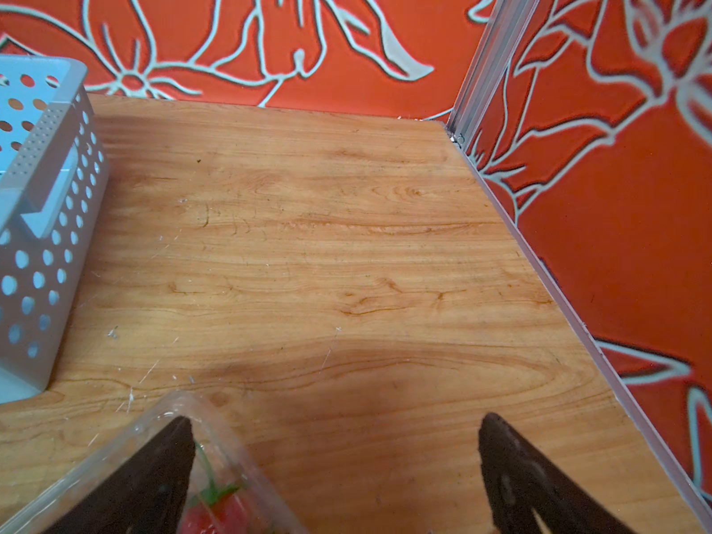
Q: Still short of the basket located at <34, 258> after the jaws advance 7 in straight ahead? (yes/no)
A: No.
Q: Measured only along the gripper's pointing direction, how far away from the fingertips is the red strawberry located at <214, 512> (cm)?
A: Around 1.3 cm.
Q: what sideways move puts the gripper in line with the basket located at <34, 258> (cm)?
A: Left: 16.0 cm.
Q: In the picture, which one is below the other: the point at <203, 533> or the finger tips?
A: The point at <203, 533>.
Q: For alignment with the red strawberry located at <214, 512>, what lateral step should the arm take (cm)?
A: Left: 5.8 cm.
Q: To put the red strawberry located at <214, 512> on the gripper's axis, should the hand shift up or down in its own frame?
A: Down.
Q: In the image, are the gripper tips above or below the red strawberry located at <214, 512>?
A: Above.
